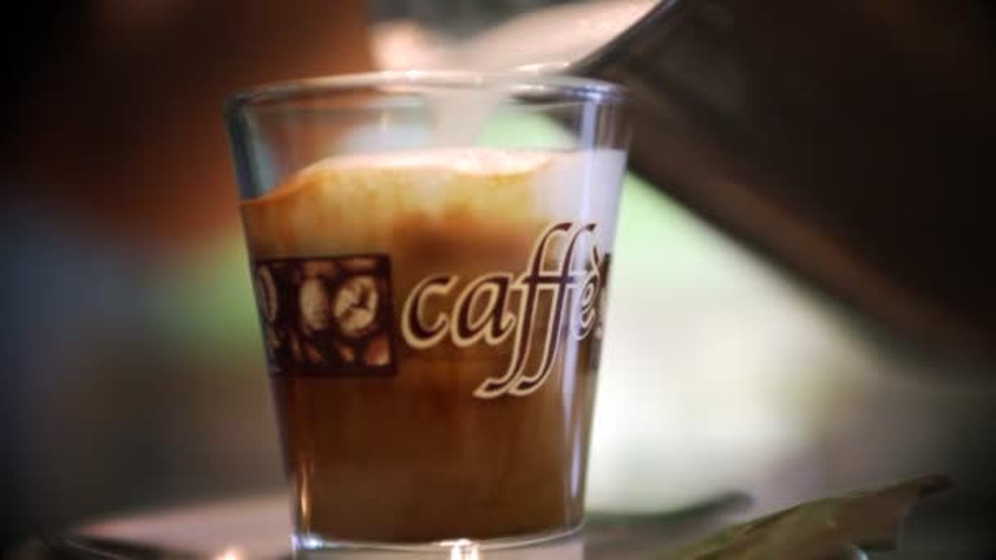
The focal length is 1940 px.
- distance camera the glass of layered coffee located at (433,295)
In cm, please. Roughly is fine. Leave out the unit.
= 29
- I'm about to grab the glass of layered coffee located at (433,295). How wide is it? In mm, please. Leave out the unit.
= 52
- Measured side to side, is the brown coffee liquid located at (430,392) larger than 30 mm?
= yes
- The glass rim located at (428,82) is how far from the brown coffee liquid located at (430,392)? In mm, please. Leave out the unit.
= 47
